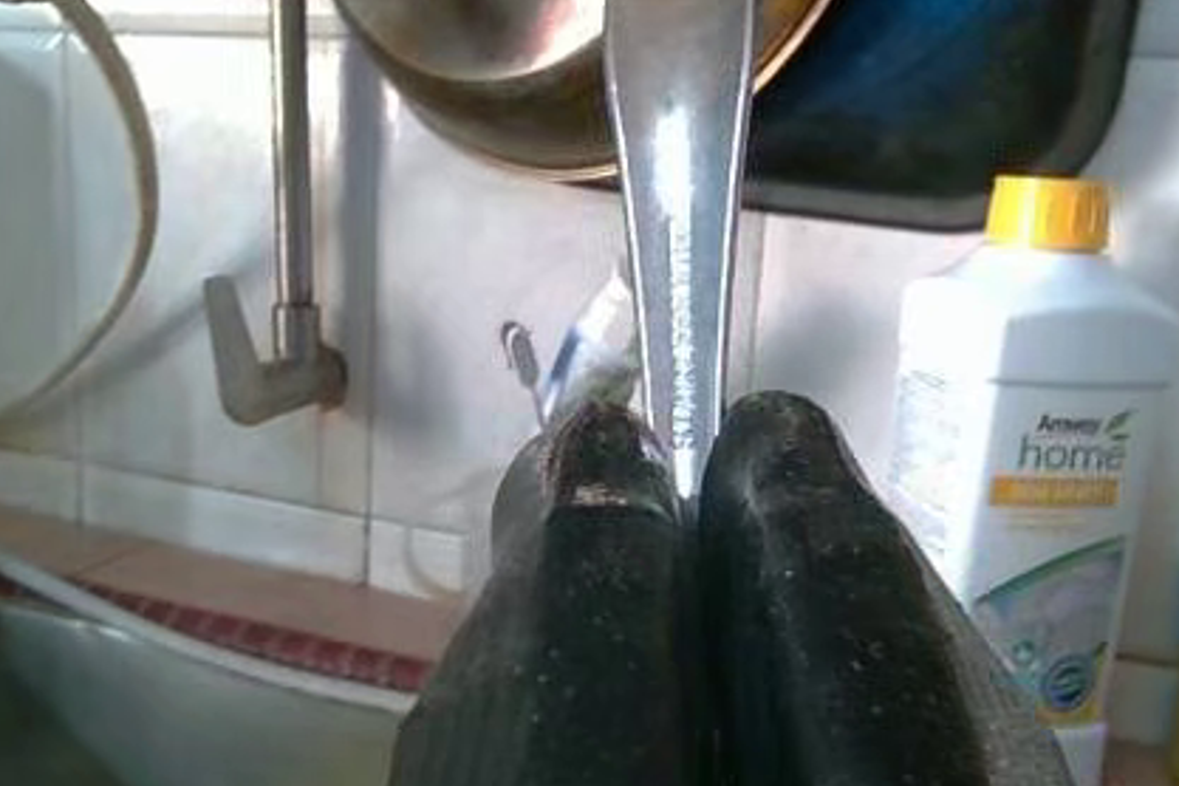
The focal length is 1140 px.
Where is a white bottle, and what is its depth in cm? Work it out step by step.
Position in the image: (1039, 467)
Edges: (890, 454), (1140, 501)
Size in the image = sqrt((1140 - 890)^2 + (501 - 454)^2) = 254 px
Real size ≈ 8.5 cm
Depth = focal length * real size / size in the image = 1140 * 8.5 / 254 = 38.1 cm
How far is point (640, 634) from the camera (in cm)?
6.5
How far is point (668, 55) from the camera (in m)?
0.121
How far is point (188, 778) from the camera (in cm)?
53.8
